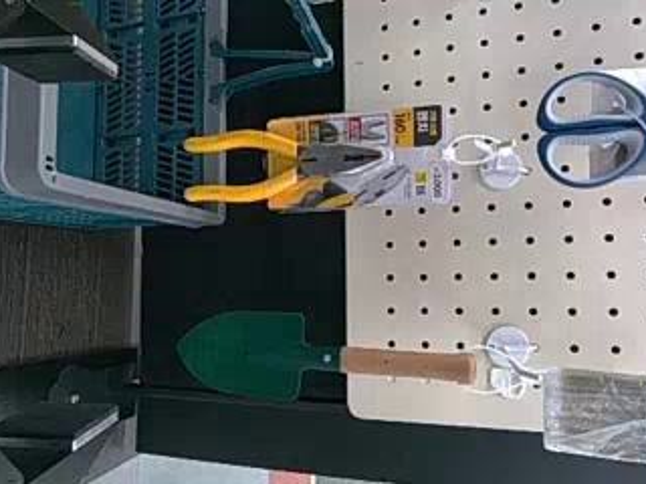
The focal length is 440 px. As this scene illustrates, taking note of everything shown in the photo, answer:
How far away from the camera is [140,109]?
461 mm

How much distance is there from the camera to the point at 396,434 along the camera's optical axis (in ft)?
1.365

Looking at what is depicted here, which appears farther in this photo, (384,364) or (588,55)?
(588,55)

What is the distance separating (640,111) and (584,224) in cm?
10.7

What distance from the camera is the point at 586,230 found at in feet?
1.152

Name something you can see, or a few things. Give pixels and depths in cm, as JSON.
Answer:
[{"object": "pliers", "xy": [245, 192], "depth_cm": 32.4}]

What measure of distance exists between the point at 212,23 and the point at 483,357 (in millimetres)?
405

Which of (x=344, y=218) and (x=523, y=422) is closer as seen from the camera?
(x=523, y=422)

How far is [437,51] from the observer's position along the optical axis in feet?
1.431

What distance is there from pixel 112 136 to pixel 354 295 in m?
0.306

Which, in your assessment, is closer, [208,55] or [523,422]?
[523,422]

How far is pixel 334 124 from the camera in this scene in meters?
0.329

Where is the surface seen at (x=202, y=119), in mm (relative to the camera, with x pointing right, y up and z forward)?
(-124, 126, 453)

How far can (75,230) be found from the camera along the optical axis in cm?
44.2

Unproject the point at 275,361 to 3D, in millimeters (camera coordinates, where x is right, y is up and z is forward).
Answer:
(-35, -89, 324)

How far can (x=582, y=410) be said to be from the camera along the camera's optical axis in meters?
0.267

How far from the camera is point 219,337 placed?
1.106 ft

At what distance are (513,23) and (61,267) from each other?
0.499 metres
